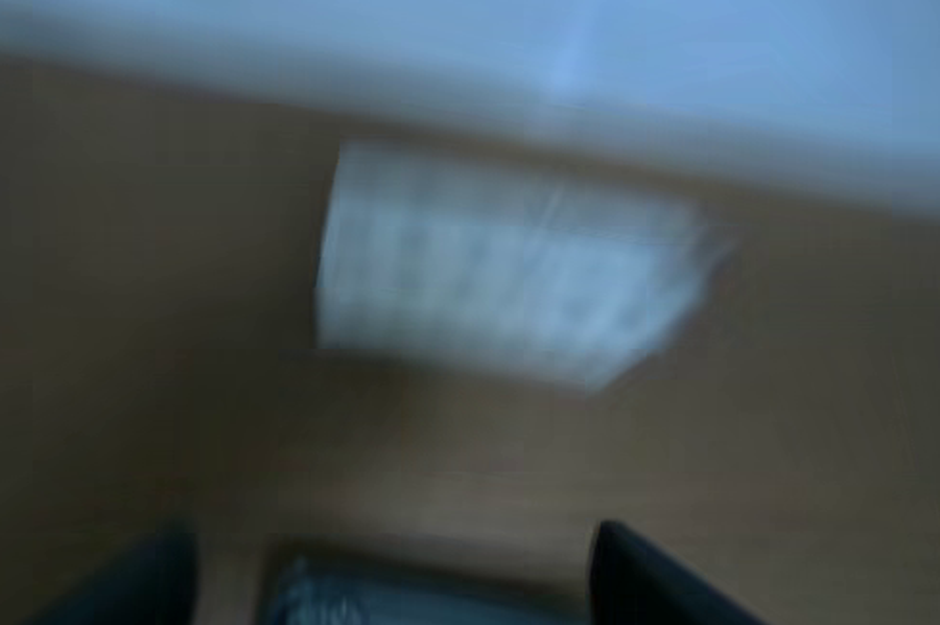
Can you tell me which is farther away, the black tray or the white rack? the white rack
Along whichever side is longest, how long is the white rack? 26.3 cm
